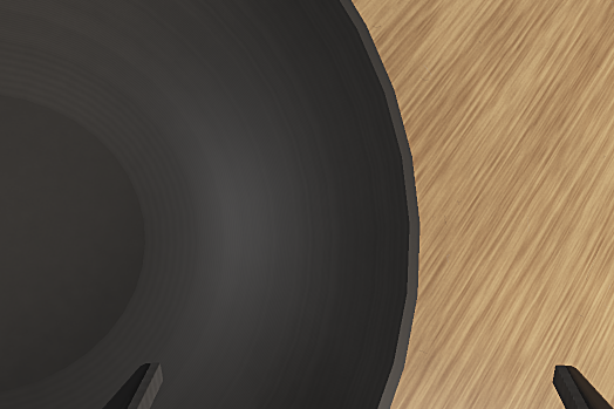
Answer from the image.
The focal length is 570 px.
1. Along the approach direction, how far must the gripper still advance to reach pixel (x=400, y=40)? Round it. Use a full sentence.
Measured along the approach axis, the fingertips are short of pixel (x=400, y=40) by 5 inches.
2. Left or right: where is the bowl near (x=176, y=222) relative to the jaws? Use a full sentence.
To reach the bowl near (x=176, y=222), the hand has to go left.
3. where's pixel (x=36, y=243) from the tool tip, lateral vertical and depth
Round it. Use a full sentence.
Relative to the jaws and in their own frame, pixel (x=36, y=243) is 3 inches to the left, 0 inches up and 2 inches forward.
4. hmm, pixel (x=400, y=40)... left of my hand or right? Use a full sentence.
To center on pixel (x=400, y=40), the arm must translate right.
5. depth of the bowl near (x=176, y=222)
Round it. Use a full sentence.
The camera sees the bowl near (x=176, y=222) at a depth of 7 inches.
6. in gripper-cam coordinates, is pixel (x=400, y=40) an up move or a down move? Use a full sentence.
From the wrist cam's viewpoint, getting the tool on pixel (x=400, y=40) means going up.
